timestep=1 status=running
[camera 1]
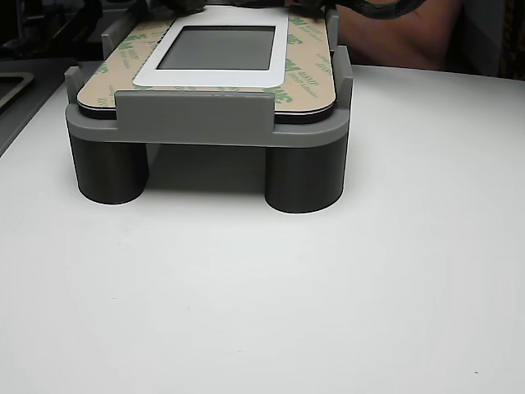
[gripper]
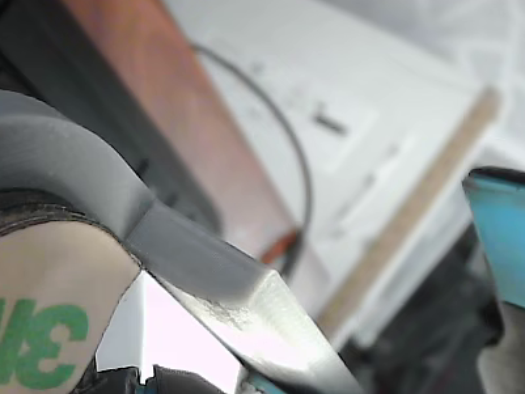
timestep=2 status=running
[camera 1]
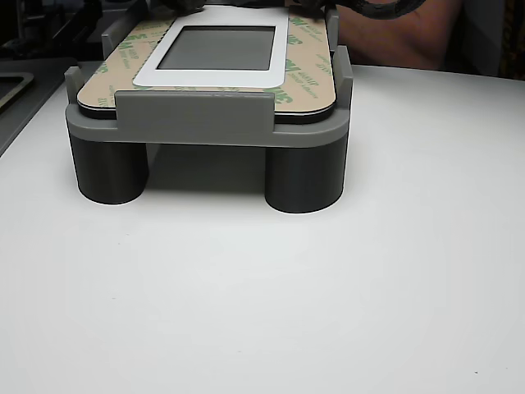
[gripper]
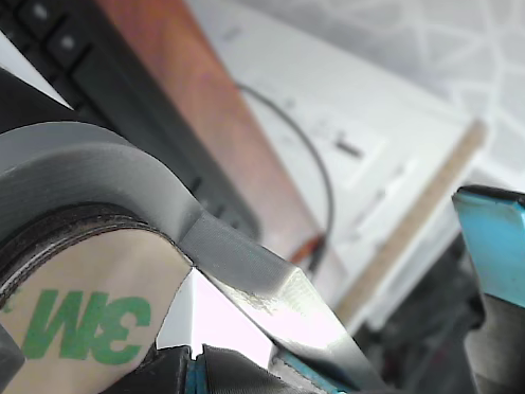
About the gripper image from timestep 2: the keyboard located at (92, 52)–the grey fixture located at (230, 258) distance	1.3 feet
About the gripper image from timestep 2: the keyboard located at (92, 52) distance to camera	1.6 feet
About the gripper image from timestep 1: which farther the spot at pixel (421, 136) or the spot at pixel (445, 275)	The spot at pixel (445, 275)
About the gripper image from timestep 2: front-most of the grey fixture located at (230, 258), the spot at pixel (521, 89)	The grey fixture located at (230, 258)
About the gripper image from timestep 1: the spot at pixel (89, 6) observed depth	1.8 feet
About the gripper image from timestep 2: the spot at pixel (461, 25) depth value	6.7 feet
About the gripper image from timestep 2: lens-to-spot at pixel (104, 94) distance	1.7 feet
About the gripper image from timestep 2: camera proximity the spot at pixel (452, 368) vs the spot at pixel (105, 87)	The spot at pixel (105, 87)
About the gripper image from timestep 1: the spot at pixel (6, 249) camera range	0.3 feet
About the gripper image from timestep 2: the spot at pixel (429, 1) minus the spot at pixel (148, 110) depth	4.9 feet
